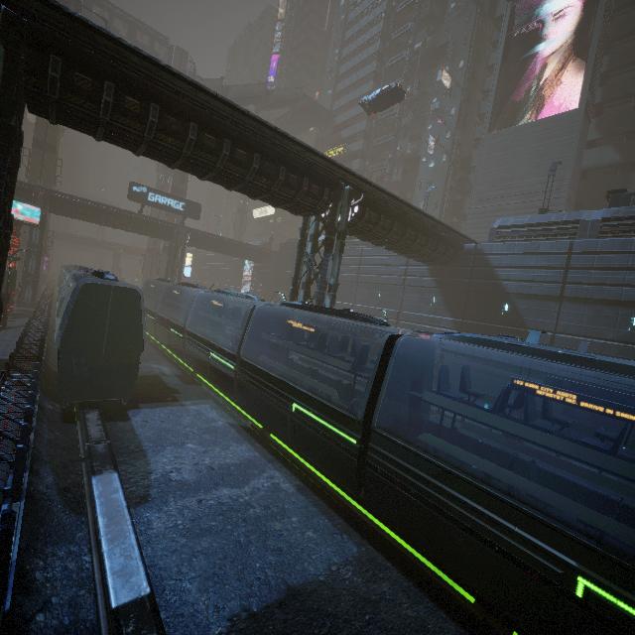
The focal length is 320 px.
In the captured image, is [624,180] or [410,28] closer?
[624,180]

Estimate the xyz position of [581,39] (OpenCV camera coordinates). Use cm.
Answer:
(3555, -3742, 4269)

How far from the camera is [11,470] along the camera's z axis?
300 inches

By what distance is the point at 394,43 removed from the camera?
165 feet

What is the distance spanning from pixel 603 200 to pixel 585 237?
53.0 ft

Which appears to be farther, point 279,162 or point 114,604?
point 279,162

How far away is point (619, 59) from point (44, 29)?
45.2 metres

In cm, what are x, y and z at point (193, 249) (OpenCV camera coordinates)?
(-3030, -1667, 7788)

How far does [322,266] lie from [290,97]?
48.1 meters

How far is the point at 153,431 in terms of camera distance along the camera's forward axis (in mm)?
13359

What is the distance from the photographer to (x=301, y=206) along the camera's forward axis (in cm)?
1672

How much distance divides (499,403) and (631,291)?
58.0 ft

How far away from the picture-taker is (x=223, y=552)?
7832mm

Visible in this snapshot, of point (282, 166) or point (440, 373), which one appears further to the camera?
point (282, 166)

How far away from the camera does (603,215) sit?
19438mm

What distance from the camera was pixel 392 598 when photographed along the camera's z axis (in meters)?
7.32

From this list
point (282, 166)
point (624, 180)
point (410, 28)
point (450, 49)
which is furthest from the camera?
point (410, 28)

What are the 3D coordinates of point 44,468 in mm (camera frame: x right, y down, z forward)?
(-7722, 4274, 8969)

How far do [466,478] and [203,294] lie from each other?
63.4 feet

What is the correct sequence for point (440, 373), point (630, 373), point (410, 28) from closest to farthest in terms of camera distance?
1. point (630, 373)
2. point (440, 373)
3. point (410, 28)

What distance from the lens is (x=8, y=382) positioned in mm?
11422

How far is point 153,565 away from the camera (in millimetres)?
7164

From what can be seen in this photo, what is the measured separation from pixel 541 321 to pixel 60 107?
26.4 meters
